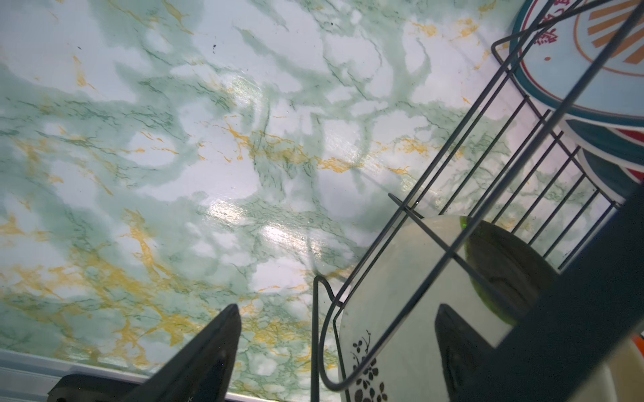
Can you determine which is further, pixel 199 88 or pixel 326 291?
pixel 326 291

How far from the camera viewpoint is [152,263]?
7.17 inches

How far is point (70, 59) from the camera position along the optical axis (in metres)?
0.139

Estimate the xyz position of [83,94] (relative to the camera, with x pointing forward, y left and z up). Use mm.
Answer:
(145, 161, 57)

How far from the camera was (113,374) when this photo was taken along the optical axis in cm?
20.3

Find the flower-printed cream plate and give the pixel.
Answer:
(401, 295)

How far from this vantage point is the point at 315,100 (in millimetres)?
170

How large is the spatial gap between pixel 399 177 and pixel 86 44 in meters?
0.232

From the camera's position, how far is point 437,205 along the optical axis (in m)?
0.214

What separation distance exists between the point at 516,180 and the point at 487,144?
5.2 cm

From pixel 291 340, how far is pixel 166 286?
0.125 meters

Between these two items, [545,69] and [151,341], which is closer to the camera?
[545,69]

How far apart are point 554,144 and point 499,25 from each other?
0.123 meters

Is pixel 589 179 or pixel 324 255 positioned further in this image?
pixel 589 179

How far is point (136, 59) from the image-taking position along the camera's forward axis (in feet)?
0.476

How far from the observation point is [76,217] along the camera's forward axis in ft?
0.537

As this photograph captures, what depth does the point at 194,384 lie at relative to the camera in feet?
0.228

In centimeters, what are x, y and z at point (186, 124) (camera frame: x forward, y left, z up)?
(16.0, 10.4, 4.3)
